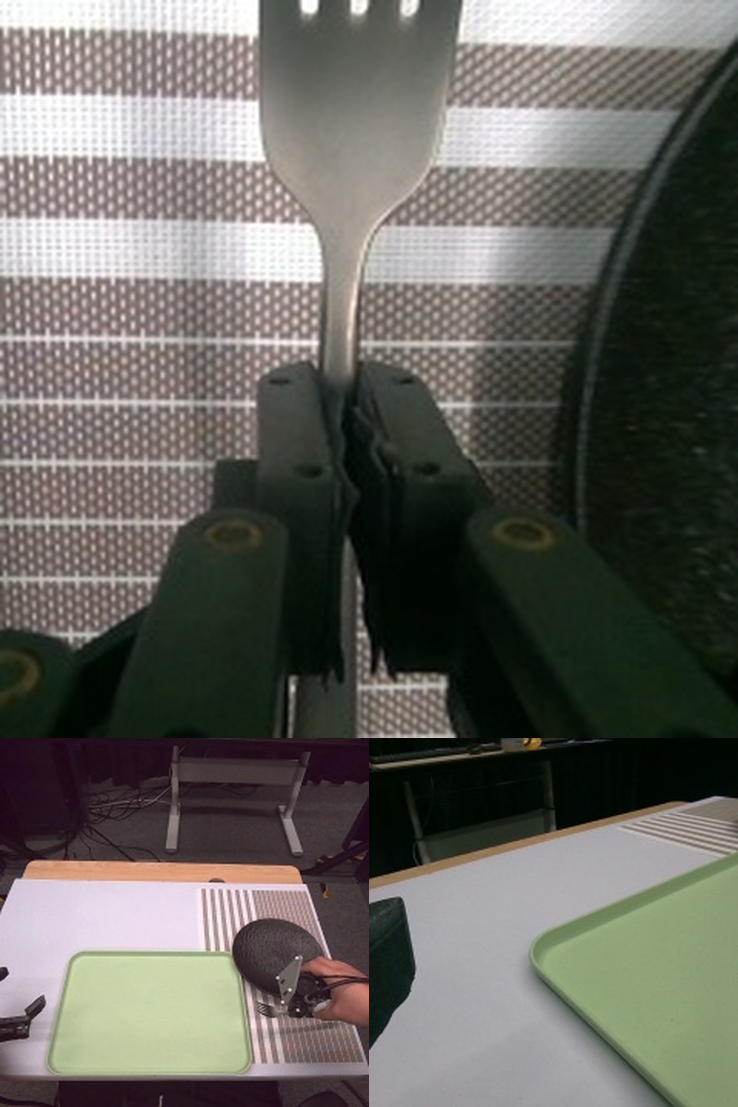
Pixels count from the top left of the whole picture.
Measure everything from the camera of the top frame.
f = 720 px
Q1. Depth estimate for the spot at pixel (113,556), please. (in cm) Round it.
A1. It's 14 centimeters away.

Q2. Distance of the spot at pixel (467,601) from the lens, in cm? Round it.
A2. Around 7 centimeters.

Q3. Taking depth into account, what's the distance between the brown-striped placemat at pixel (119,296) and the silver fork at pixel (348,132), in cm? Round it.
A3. About 6 centimeters.

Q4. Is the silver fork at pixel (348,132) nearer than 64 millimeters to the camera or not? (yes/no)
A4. No.

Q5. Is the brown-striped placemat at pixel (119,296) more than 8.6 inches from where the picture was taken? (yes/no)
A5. No.

